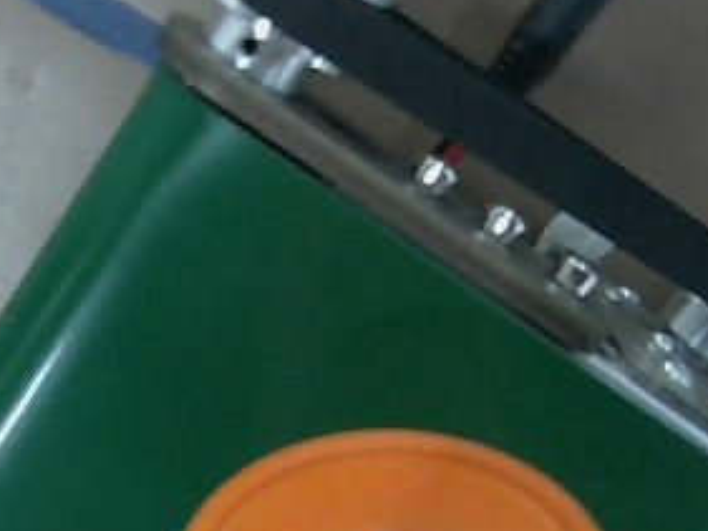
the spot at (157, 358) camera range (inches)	7.3
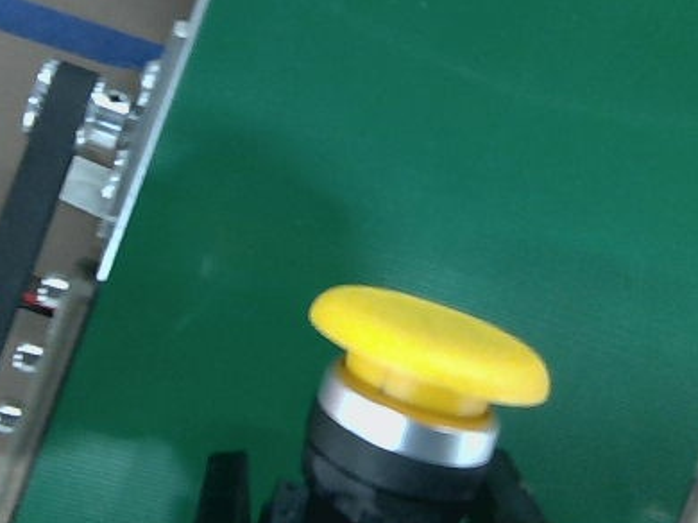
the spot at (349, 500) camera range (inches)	5.0
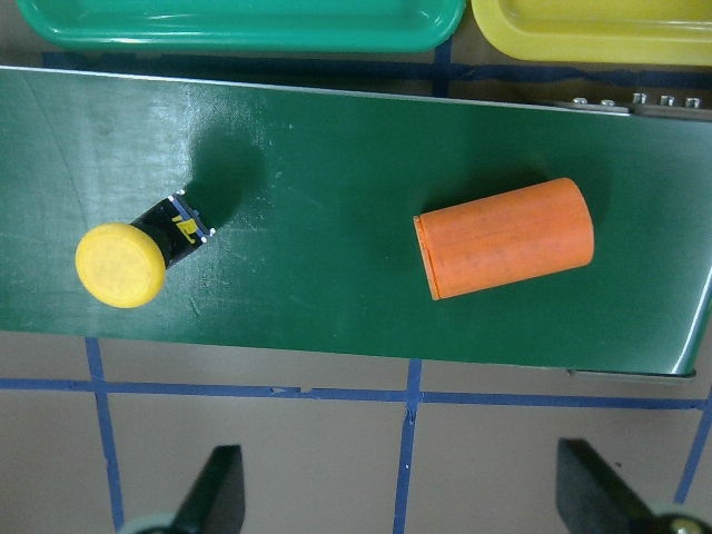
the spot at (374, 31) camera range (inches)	11.5
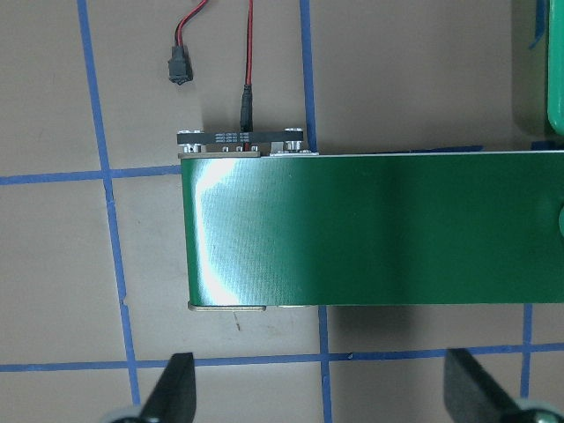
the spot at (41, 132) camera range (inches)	18.4
